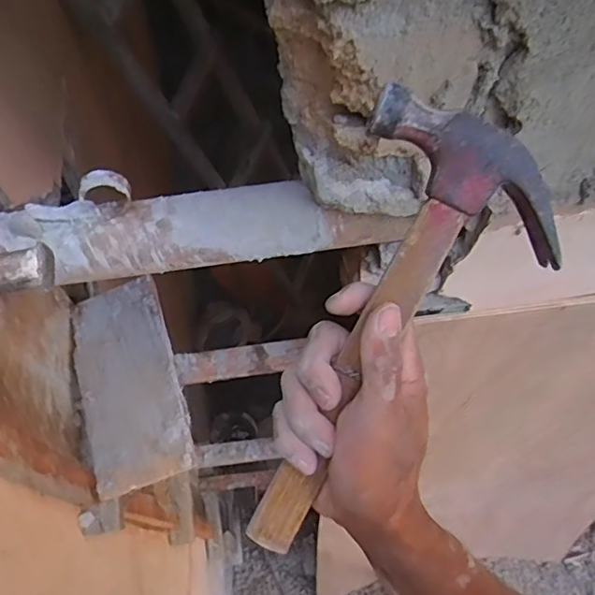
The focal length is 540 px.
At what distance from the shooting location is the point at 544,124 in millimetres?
414

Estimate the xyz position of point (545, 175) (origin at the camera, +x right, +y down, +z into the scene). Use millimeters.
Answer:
(210, -103, 459)

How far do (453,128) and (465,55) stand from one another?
0.129m

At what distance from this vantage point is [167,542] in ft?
4.930

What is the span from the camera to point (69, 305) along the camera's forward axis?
106.2cm

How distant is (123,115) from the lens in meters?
1.699

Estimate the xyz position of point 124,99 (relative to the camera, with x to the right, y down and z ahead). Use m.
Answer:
(-0.530, -0.607, 1.668)

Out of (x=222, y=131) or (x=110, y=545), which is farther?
(x=222, y=131)

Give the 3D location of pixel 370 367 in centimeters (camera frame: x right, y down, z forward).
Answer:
(3.8, 3.6, 28.2)

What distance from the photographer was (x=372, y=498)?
0.288 metres

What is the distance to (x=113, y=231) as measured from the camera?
51.5 centimetres

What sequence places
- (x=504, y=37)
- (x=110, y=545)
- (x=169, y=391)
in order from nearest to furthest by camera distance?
1. (x=504, y=37)
2. (x=169, y=391)
3. (x=110, y=545)

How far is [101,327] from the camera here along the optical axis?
1.040m

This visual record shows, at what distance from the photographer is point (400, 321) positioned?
29.1cm

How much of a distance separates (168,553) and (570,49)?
1535 mm

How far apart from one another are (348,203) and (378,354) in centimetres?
23.9

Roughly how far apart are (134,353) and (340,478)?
78.4 centimetres

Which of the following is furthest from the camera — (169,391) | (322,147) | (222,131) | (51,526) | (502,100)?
(222,131)

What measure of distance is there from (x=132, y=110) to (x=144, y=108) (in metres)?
0.038

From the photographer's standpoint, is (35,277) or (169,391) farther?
(169,391)

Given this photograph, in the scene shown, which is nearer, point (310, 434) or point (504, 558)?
point (310, 434)

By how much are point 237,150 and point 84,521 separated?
168.7 cm

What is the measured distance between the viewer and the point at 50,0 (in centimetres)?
142.5
